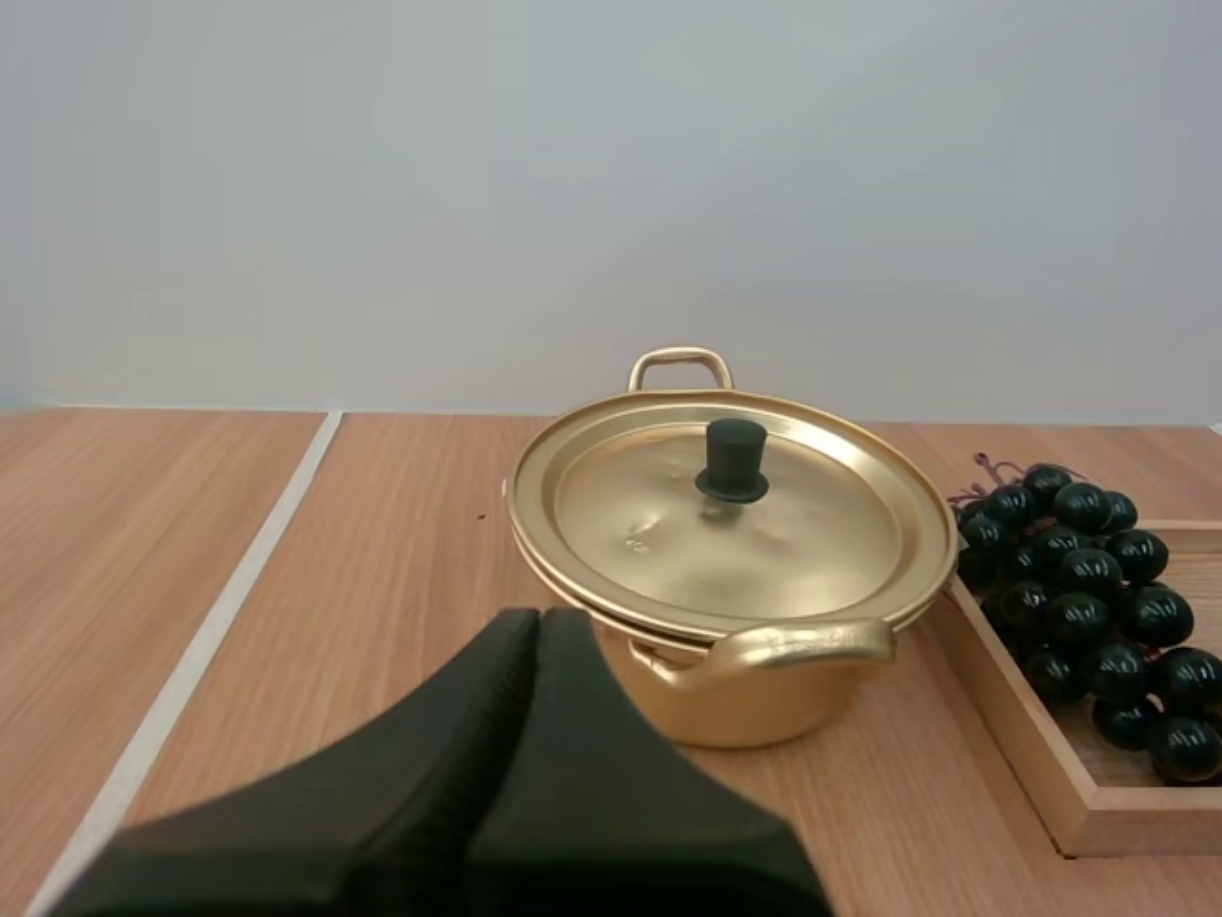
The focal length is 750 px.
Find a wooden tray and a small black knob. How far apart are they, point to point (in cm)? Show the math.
Wooden tray: at (1096, 793), depth ≈ 23.4 cm
Small black knob: at (732, 478), depth ≈ 27.5 cm
Gap across the image ≈ 14.9 cm
Depth gap = 27.5 - 23.4 = 4.1 cm
Distance = √(gap across the image² + depth gap²) = √(14.9² + 4.1²) = 15.5 cm
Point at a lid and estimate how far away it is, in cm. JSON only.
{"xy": [697, 514], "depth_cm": 26.9}
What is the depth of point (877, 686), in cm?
30.2
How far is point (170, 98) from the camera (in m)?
0.382
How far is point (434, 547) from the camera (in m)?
0.367
